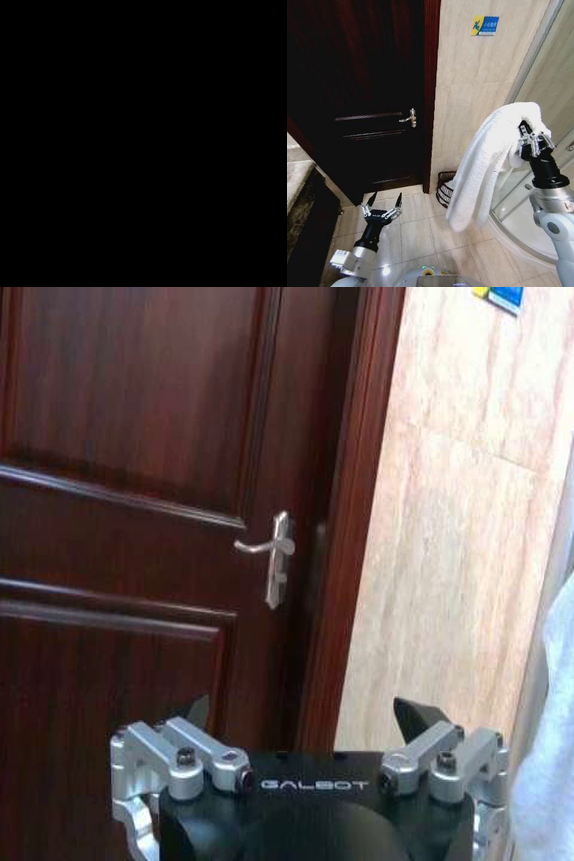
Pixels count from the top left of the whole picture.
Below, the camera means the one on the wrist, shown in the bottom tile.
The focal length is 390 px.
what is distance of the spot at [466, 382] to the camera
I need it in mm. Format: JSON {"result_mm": 748}
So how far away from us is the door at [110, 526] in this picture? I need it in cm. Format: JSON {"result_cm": 65.4}
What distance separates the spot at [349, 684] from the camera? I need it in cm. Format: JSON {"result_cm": 73.5}
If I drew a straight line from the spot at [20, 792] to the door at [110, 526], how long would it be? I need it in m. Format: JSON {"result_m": 0.380}
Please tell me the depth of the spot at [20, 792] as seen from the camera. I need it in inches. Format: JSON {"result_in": 26.0}
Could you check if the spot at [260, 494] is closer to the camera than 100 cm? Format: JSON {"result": true}
